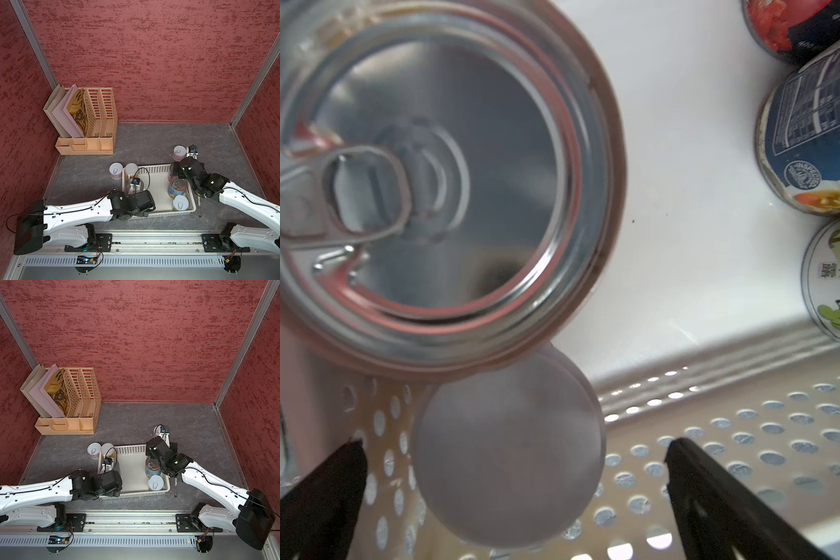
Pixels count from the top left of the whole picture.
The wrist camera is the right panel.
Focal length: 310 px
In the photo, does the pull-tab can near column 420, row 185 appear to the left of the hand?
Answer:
Yes.
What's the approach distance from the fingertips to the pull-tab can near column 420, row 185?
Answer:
Approx. 1.0 centimetres.
